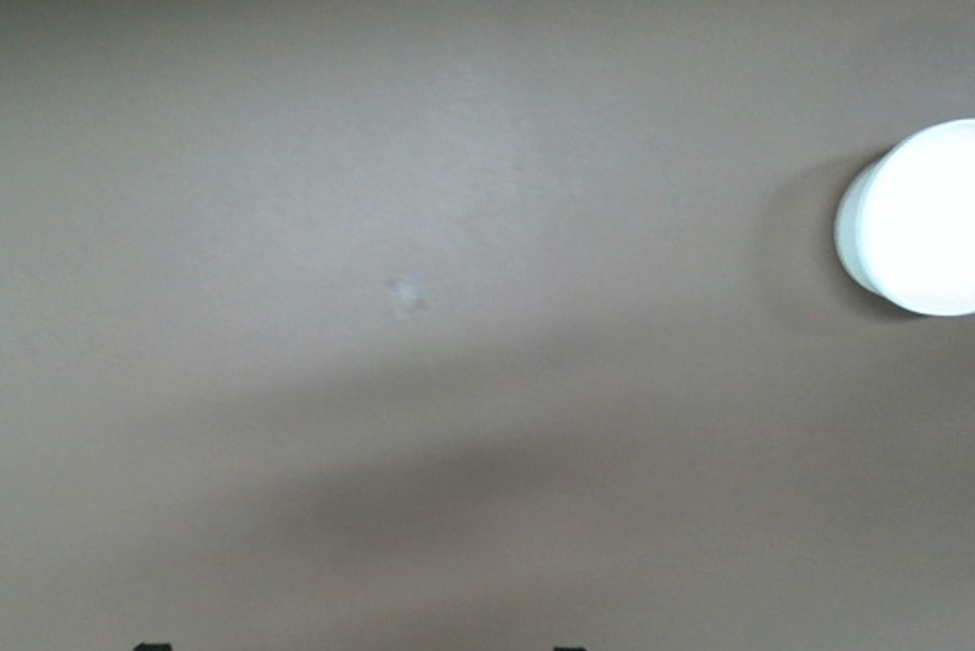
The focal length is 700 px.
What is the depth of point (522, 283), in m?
0.49
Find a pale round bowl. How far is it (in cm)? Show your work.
Location: (917, 220)
Opposite edges: (907, 138), (907, 310)
Size in pixels = 310 - 138 = 172 px
True size ~ 10.7 cm
Depth = focal length * true size / size in pixels = 700 * 10.7 / 172 = 43.5 cm
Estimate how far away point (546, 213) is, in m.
0.48
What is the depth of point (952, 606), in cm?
53.6
